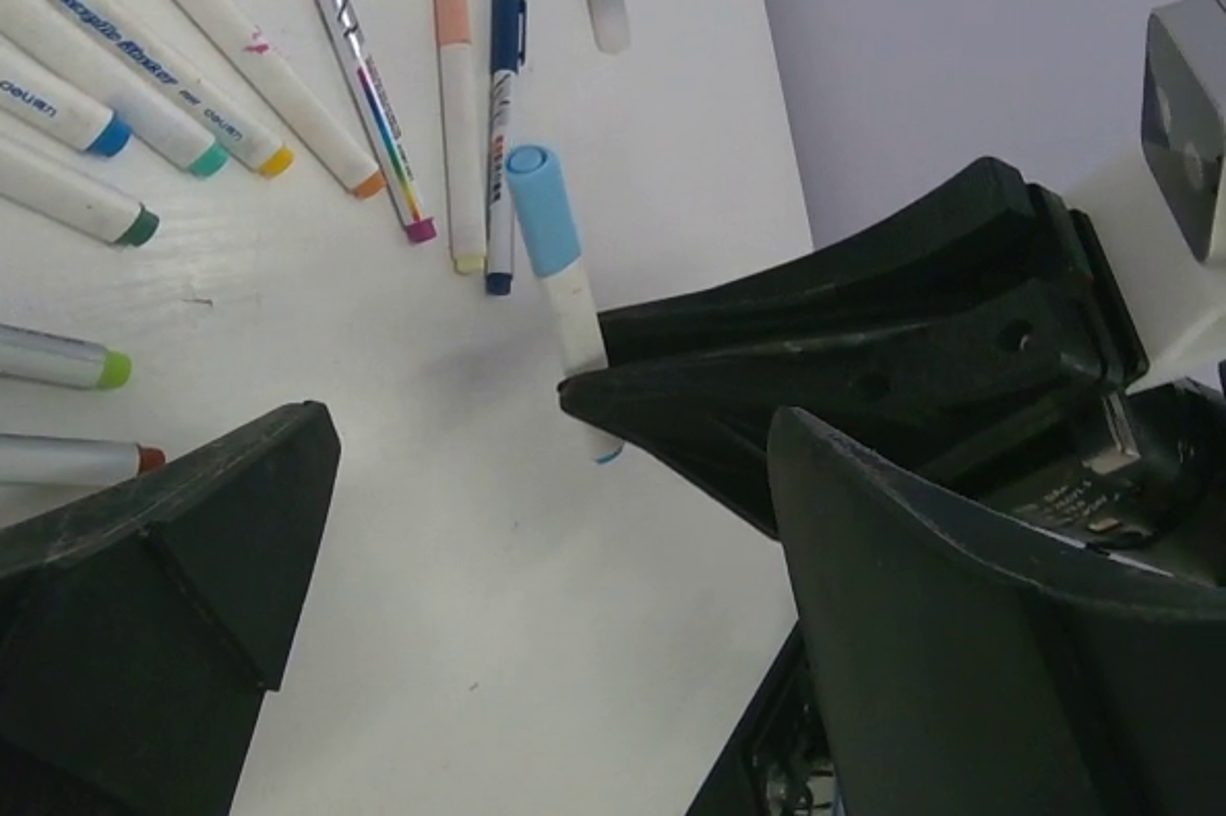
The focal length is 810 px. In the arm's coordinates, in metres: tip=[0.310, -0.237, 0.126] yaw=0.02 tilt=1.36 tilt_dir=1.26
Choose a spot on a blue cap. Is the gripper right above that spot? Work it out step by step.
Blue cap: at (534, 176)
Going straight down, the gripper lands at: (183, 460)
Offset right in the picture: about 0.005 m
Offset up in the picture: about 0.053 m
Picture right, in the arm's axes = (cos(yaw), sin(yaw)) = (cos(0.02), sin(0.02)) = (1.000, 0.020)
Picture up, in the arm's axes = (-sin(yaw), cos(yaw)) = (-0.020, 1.000)
Move = offset right * picture right + offset up * picture up = 0.005 * (1.000, 0.020) + 0.053 * (-0.020, 1.000) = (0.004, 0.053) m
Target = tip + move = (0.310, -0.237) + (0.004, 0.053) = (0.314, -0.184) m
Length of the move = sqrt(0.004^2 + 0.053^2) = 0.053 m
Lined up (within 0.02 m)? 0.053 >= 0.02, so no
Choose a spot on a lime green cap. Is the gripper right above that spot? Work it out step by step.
Lime green cap: at (116, 372)
Going straight down, the gripper lands at: (183, 460)
Offset right in the picture: about -0.026 m
Offset up in the picture: about 0.018 m
Picture right, in the arm's axes = (cos(yaw), sin(yaw)) = (cos(0.02), sin(0.02)) = (1.000, 0.020)
Picture up, in the arm's axes = (-sin(yaw), cos(yaw)) = (-0.020, 1.000)
Move = offset right * picture right + offset up * picture up = -0.026 * (1.000, 0.020) + 0.018 * (-0.020, 1.000) = (-0.026, 0.017) m
Target = tip + move = (0.310, -0.237) + (-0.026, 0.017) = (0.284, -0.220) m
Length of the move = sqrt((-0.026)^2 + 0.017^2) = 0.031 m
Lined up (within 0.02 m)? 0.031 >= 0.02, so no
